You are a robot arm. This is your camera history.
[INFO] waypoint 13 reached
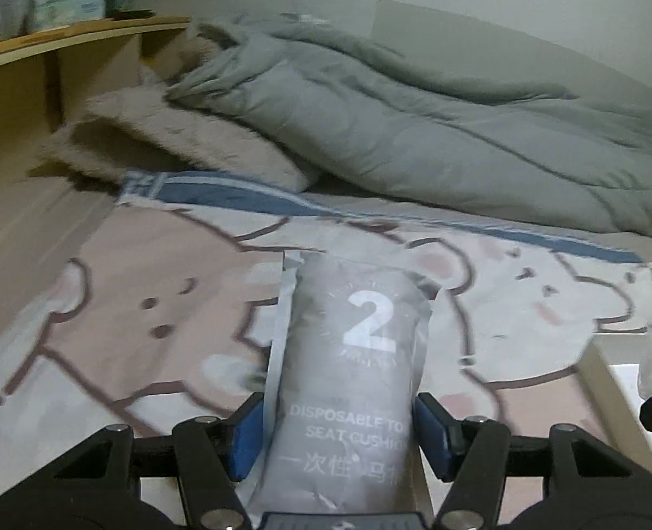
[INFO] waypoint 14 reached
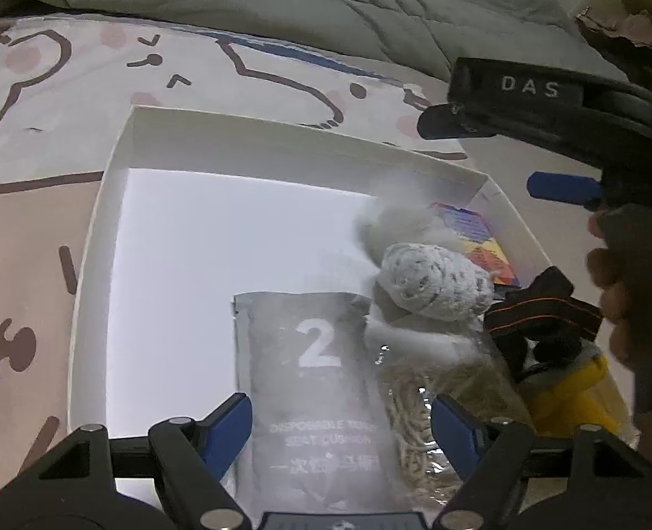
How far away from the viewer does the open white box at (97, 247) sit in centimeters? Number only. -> 17.2
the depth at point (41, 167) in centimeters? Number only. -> 23.7
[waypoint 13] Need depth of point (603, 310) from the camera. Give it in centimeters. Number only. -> 51.5
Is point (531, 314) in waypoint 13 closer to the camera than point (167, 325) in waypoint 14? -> no
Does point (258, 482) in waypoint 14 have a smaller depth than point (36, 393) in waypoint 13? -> yes
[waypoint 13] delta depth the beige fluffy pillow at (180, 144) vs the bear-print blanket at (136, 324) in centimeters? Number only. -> 22.1
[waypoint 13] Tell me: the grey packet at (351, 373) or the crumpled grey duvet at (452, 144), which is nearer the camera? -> grey packet
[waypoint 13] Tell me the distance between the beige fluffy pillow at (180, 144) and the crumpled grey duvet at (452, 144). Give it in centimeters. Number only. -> 51.4
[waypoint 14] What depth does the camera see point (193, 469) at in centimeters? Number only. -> 7.4
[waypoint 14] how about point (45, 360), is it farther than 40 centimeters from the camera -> no
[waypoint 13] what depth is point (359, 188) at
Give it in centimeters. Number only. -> 81.3
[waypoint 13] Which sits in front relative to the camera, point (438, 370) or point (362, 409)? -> point (362, 409)
